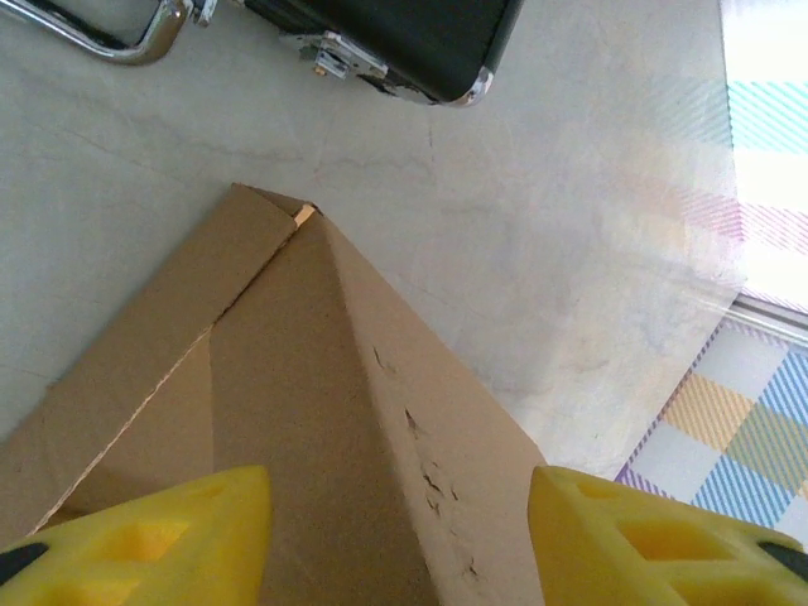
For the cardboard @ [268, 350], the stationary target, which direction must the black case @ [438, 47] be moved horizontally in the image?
Left.
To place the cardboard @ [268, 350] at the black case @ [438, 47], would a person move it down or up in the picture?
Up.
